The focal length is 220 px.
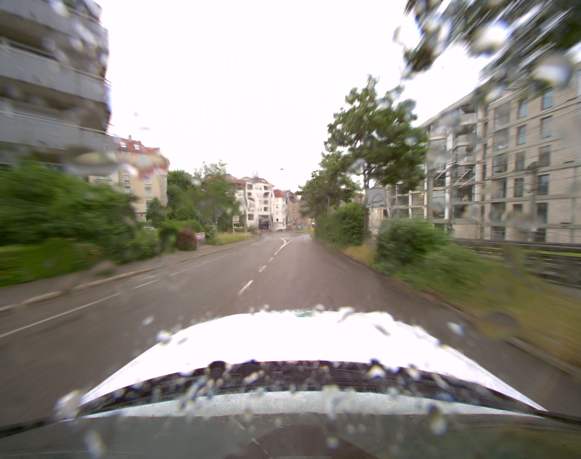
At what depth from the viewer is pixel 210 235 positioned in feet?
72.8

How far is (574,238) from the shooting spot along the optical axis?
20.4m

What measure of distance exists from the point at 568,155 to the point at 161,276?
34392mm

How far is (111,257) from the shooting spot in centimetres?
949

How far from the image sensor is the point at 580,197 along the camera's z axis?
19937 mm

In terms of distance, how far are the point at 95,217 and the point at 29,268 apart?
302 cm

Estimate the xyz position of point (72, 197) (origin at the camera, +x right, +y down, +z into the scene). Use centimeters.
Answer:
(-882, -120, 863)

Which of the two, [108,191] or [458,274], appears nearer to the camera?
[458,274]

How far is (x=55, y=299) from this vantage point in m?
5.63

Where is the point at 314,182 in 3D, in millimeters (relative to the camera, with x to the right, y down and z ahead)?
(2049, -4749, 22894)

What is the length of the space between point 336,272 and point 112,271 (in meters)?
8.79

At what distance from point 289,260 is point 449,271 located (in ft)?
26.1

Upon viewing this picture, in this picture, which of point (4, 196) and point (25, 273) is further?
point (4, 196)

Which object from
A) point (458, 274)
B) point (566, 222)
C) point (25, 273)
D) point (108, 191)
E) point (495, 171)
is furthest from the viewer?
point (495, 171)

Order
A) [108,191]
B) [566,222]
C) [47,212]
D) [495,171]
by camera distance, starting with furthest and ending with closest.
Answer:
1. [495,171]
2. [566,222]
3. [108,191]
4. [47,212]

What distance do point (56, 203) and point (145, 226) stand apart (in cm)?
390

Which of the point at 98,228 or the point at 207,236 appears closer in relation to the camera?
the point at 98,228

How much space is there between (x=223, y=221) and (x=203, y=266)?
27.0 metres

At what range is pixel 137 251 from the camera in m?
10.9

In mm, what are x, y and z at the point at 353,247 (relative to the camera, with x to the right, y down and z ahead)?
(3319, 1085, 12265)

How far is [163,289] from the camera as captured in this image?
6.33m

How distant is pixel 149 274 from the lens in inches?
343

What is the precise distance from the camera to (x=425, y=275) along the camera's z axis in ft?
16.7
